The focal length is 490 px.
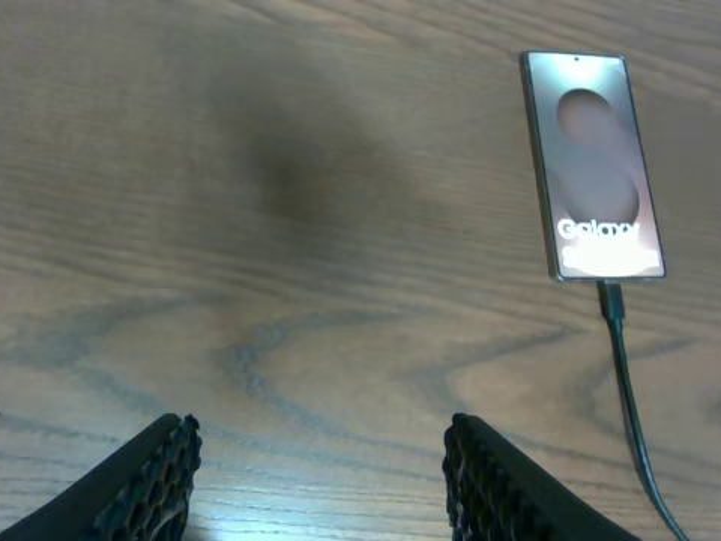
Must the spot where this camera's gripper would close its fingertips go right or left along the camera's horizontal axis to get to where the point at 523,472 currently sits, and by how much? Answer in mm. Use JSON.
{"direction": "right", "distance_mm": 32}

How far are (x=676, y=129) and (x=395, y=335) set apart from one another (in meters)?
0.26

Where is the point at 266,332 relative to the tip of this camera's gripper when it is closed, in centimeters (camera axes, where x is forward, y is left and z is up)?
(16.5, 4.2, 0.0)

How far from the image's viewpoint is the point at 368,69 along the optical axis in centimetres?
31.4

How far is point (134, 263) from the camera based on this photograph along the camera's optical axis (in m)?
0.25

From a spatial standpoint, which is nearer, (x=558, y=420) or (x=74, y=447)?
(x=74, y=447)

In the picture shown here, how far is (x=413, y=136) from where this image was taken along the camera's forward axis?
311mm

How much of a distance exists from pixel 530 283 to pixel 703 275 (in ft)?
0.42

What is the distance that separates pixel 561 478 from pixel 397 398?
0.10 meters

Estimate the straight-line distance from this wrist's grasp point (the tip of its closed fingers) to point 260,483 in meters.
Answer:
0.17

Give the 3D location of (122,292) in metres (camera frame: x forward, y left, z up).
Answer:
(0.245, 0.125, -0.011)

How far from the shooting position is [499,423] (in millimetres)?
281

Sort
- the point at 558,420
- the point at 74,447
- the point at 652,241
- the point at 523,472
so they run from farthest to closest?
the point at 652,241, the point at 558,420, the point at 74,447, the point at 523,472

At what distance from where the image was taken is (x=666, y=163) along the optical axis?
0.36m

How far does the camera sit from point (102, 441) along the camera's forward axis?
22.8 centimetres

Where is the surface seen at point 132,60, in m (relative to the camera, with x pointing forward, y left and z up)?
(0.276, 0.134, 0.123)

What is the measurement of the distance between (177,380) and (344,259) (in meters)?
0.11

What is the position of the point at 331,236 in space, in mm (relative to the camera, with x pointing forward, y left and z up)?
(281, 18, 19)

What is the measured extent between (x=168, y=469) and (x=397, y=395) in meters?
0.20

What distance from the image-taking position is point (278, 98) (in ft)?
0.96

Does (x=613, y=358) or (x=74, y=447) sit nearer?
(x=74, y=447)

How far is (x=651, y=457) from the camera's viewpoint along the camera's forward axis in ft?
0.98

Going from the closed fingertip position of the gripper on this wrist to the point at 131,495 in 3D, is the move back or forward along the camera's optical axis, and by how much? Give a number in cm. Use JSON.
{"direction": "back", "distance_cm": 2.7}

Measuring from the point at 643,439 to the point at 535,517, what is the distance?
28.6 centimetres

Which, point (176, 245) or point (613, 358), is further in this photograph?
point (613, 358)

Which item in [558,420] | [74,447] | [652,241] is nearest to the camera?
[74,447]

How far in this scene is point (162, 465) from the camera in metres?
0.08
